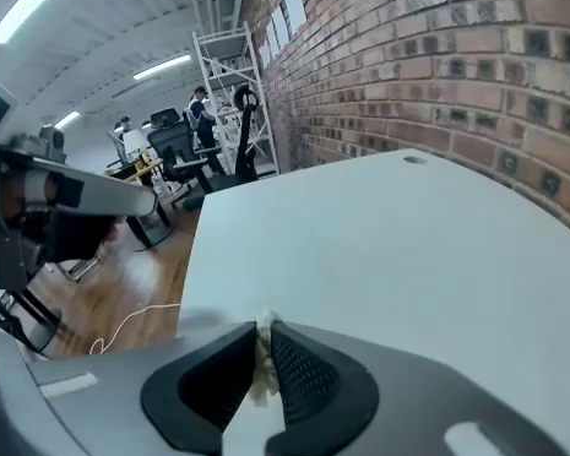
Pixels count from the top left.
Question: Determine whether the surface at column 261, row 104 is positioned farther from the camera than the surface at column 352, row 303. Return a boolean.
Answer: true

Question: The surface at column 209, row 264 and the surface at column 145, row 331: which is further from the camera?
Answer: the surface at column 145, row 331

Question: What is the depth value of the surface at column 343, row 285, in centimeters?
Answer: around 16.6 cm

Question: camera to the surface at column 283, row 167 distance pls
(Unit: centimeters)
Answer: around 219.4 cm

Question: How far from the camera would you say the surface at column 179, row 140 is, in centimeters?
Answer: around 189.5 cm

